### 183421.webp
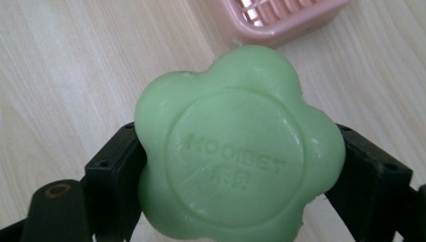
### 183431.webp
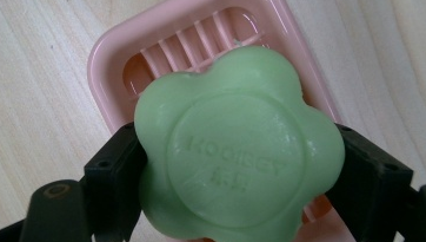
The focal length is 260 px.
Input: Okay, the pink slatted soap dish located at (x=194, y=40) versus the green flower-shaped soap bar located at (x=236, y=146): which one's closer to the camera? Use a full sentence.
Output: Between the green flower-shaped soap bar located at (x=236, y=146) and the pink slatted soap dish located at (x=194, y=40), the nearer to the camera turns out to be the green flower-shaped soap bar.
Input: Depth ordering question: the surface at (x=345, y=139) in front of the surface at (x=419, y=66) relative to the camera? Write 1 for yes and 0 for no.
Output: 1
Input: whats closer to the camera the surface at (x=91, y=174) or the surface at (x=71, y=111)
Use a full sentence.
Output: From the camera's viewpoint, the closer of the surface at (x=91, y=174) and the surface at (x=71, y=111) is the surface at (x=91, y=174).
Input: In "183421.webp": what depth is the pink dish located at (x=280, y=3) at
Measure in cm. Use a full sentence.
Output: From the lens, the pink dish located at (x=280, y=3) is about 16.0 cm away.
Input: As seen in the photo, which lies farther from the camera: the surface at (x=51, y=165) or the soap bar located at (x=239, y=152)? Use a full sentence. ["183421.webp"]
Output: Of the two, the surface at (x=51, y=165) and the soap bar located at (x=239, y=152), the farther is the surface at (x=51, y=165).
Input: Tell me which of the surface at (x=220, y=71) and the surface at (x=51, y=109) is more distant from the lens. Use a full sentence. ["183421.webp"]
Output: For the surface at (x=220, y=71) versus the surface at (x=51, y=109), the deeper object is the surface at (x=51, y=109).
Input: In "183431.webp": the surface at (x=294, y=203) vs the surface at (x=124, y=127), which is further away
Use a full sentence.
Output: Of the two, the surface at (x=294, y=203) and the surface at (x=124, y=127), the farther is the surface at (x=124, y=127).
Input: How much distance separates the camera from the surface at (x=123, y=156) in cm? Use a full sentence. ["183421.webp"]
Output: From the lens, the surface at (x=123, y=156) is about 7.0 cm away.
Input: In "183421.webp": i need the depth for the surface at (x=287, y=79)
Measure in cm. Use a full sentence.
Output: In camera coordinates, the surface at (x=287, y=79) has a depth of 7.0 cm.
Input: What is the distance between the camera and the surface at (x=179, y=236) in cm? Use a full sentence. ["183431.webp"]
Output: Seen from the camera, the surface at (x=179, y=236) lies at a depth of 7.5 cm.
